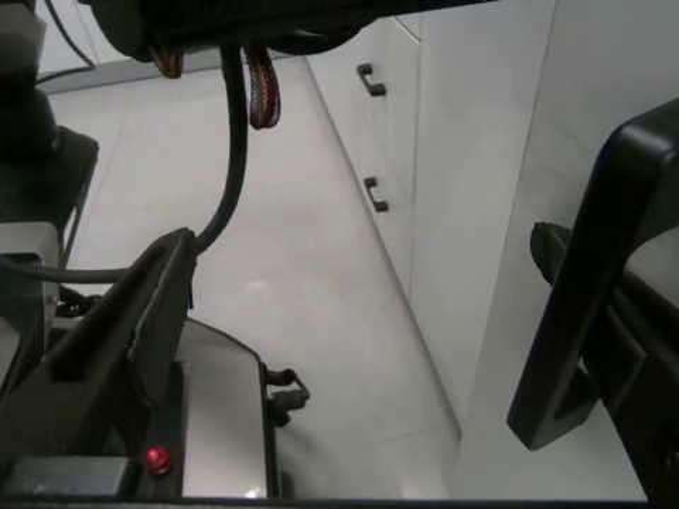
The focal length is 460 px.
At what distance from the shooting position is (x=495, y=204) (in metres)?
0.33

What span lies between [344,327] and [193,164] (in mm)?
772

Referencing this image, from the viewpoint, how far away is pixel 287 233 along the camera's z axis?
108.5cm

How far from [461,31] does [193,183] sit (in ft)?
3.66

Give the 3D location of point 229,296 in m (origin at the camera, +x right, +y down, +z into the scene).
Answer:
(-0.230, 0.087, 0.966)

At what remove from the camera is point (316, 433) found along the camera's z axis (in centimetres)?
77.8

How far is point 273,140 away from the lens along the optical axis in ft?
4.67

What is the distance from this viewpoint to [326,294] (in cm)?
94.9

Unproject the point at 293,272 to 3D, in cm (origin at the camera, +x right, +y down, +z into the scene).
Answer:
(-10.0, 3.7, 99.9)

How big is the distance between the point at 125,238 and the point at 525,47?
1126mm

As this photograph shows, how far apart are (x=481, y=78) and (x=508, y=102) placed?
0.03 meters

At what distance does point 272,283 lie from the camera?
98.0cm

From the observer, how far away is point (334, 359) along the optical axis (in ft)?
2.75

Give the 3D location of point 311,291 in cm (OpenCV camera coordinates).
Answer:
(-5.7, 7.7, 95.6)

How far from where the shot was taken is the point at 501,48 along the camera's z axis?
25.9 centimetres

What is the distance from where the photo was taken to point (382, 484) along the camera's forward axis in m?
0.69
